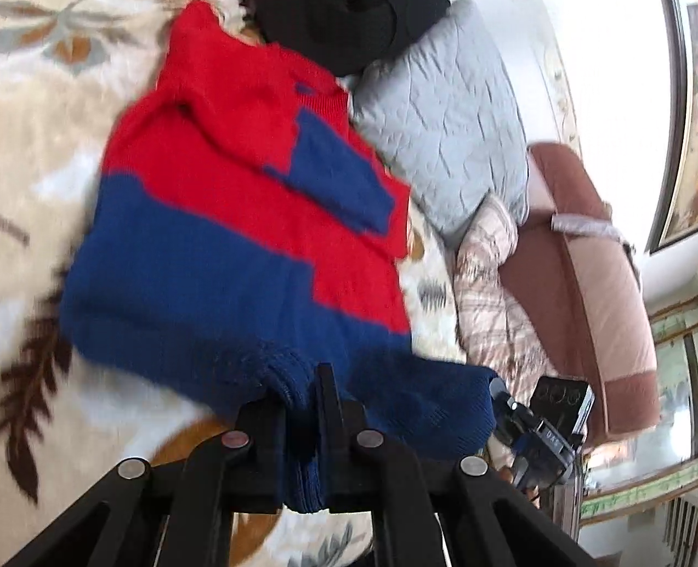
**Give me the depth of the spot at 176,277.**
About 17.7 cm

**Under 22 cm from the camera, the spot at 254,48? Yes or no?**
No

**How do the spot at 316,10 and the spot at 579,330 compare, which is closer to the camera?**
The spot at 316,10

